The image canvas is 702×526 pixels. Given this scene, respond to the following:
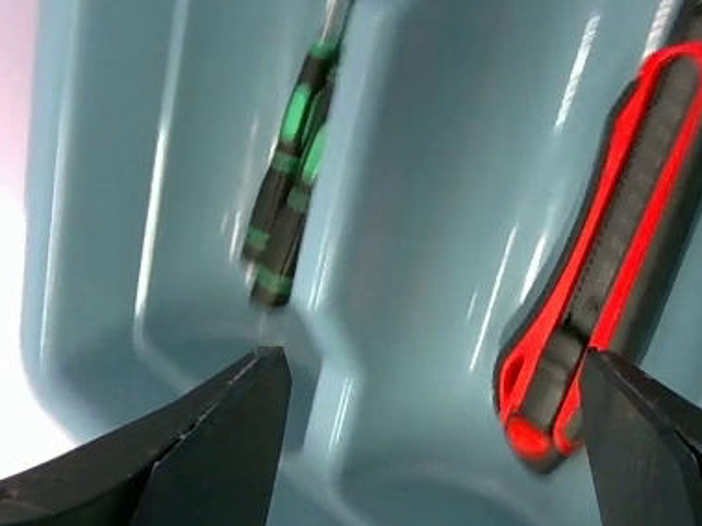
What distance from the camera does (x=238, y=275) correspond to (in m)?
0.332

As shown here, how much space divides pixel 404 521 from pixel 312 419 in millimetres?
49

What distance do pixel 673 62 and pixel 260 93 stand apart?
16.6 centimetres

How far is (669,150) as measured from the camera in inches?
7.72

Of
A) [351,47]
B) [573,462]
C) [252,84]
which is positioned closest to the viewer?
[351,47]

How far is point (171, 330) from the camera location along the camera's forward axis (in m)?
0.331

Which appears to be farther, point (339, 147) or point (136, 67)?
point (136, 67)

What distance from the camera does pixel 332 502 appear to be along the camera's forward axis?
0.855 ft

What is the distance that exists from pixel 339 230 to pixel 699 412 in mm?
128

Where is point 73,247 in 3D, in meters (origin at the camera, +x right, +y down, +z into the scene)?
(-0.107, -0.006, 0.297)

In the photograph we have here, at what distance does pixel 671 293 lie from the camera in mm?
212

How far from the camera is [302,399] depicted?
30.7 cm

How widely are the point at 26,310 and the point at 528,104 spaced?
21.7cm

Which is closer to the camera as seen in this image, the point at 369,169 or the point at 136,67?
the point at 369,169

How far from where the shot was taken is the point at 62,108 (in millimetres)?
274

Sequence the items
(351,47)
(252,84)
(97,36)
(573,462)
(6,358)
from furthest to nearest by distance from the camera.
(6,358) → (252,84) → (97,36) → (573,462) → (351,47)

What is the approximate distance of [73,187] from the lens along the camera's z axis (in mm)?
287

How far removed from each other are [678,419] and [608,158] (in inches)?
4.92

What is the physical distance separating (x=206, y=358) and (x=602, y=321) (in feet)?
0.587

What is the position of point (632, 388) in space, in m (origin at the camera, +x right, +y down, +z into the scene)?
(0.044, 0.020, 0.111)

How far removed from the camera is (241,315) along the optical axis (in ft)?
1.108

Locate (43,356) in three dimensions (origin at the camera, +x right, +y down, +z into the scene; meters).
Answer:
(-0.124, 0.038, 0.311)

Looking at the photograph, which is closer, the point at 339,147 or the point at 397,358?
the point at 339,147
